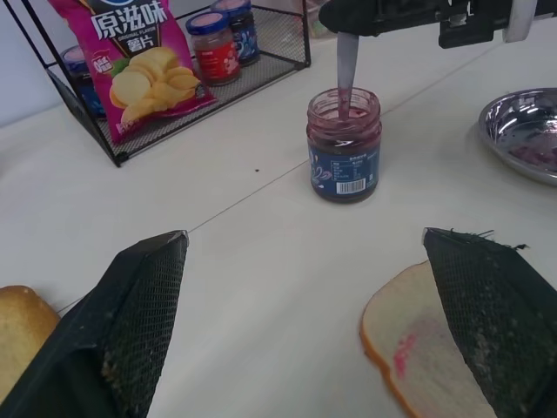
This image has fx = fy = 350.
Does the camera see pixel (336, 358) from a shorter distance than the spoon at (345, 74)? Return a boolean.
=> True
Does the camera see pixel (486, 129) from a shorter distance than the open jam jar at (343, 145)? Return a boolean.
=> False
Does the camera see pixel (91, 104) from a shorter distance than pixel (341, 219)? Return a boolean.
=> False
